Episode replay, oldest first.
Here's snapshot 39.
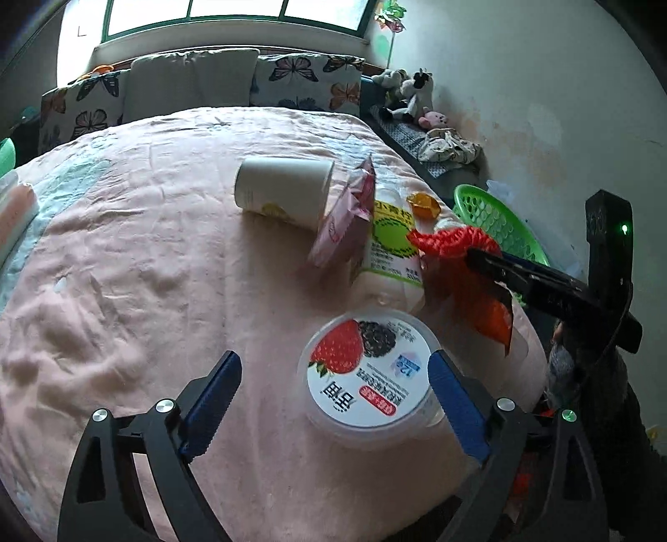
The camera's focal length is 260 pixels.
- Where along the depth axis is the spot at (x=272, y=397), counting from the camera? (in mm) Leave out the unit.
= 149
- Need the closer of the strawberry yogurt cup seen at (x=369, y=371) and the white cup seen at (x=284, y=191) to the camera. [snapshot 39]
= strawberry yogurt cup
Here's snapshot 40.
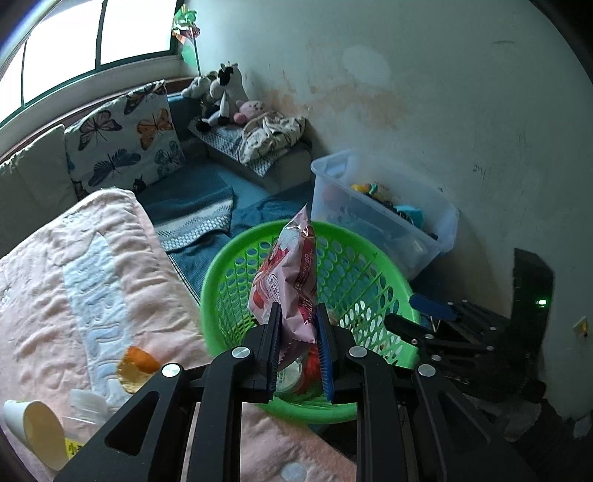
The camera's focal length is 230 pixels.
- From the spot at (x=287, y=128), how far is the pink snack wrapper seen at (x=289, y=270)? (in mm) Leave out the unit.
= 873
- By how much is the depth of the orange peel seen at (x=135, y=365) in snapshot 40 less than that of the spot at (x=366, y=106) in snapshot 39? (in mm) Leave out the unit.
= 1031
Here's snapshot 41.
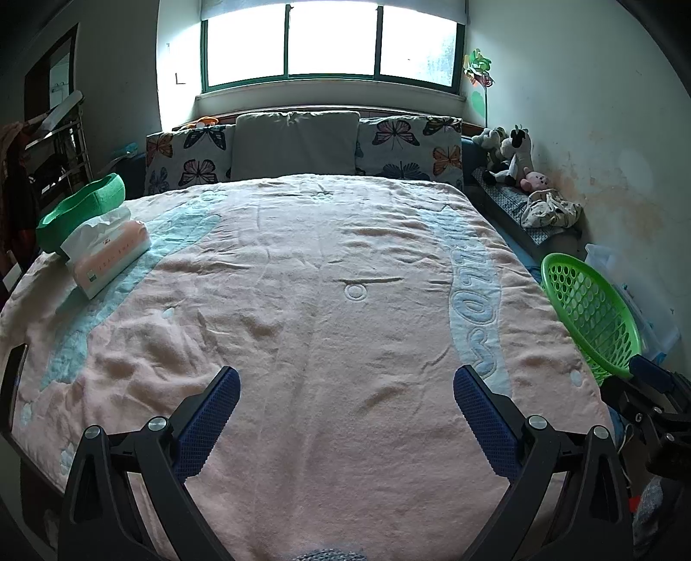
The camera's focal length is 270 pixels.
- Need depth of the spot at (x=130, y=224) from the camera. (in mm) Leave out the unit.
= 328
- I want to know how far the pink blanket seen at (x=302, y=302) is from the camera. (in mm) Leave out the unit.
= 286
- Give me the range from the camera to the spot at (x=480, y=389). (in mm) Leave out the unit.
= 83
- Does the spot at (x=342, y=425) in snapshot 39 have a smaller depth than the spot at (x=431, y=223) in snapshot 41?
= Yes.
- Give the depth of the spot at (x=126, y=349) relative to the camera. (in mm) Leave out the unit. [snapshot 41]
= 218
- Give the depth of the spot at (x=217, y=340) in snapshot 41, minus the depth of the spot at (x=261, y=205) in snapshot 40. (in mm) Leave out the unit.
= -604
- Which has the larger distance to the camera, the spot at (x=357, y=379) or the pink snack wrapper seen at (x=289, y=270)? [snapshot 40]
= pink snack wrapper seen at (x=289, y=270)
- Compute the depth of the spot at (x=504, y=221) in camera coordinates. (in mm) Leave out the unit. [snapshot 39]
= 471
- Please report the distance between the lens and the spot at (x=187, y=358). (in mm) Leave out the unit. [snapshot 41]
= 222
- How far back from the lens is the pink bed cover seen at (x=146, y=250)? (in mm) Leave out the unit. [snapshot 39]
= 185
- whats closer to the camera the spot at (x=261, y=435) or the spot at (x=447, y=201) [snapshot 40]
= spot at (x=261, y=435)
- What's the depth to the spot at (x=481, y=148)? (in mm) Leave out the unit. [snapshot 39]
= 951
